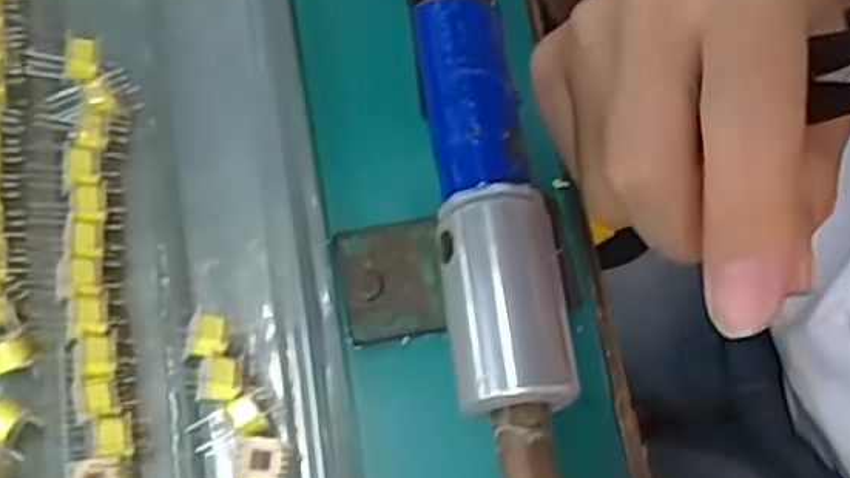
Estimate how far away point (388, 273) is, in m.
0.308
